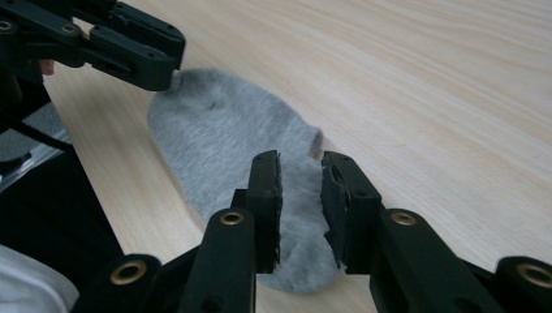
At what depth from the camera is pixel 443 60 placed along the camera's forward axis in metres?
0.186

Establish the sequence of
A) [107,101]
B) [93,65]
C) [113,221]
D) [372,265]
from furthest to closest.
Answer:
[107,101], [113,221], [93,65], [372,265]

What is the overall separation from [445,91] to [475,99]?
17mm

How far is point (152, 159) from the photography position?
19.6cm

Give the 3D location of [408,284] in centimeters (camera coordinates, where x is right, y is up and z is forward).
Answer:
(2.4, -2.3, 5.0)

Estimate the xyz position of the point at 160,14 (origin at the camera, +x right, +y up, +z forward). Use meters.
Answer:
(-0.119, 0.146, 0.291)

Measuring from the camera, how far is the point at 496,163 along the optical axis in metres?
0.146

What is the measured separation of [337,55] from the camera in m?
0.208

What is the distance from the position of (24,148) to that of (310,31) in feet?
5.027

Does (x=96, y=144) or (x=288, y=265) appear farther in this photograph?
(x=96, y=144)

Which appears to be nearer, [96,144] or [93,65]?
[93,65]

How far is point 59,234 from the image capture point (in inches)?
9.98

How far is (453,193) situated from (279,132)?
0.328 ft

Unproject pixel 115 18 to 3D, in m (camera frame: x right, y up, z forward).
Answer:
(-0.090, 0.077, 0.158)

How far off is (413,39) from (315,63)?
7.1 cm

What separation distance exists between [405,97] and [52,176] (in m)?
0.335

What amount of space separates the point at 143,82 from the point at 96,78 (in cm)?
14.4

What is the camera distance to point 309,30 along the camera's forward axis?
8.99 inches

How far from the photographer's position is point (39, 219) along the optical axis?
0.262m

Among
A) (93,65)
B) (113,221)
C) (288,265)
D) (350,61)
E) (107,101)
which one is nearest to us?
(288,265)

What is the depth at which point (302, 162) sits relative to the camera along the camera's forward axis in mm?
160

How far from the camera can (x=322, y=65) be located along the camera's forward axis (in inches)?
8.13
